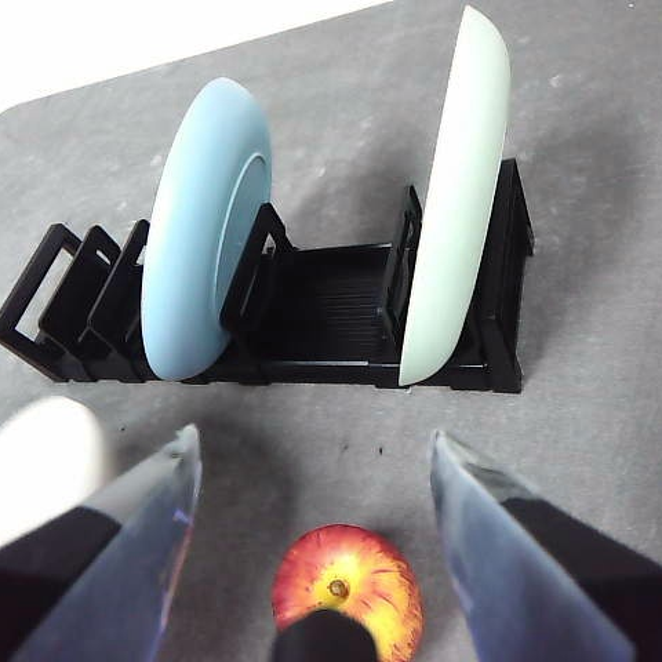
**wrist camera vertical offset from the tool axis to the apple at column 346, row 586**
14.7 cm down.

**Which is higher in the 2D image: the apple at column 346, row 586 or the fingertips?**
The fingertips.

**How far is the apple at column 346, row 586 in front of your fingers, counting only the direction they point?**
Approx. 11.5 cm.

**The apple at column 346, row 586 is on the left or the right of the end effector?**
Right.

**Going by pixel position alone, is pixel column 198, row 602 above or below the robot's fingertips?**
Below.

